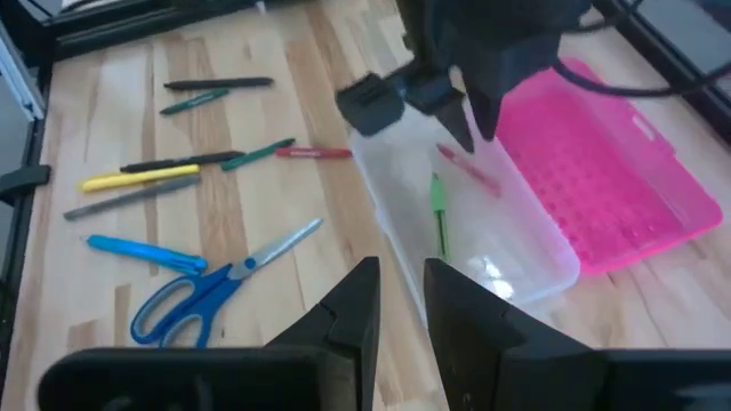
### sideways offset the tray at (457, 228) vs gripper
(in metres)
0.074 m right

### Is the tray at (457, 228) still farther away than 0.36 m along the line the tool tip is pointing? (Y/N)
N

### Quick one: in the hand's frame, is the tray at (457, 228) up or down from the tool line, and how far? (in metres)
0.085 m down

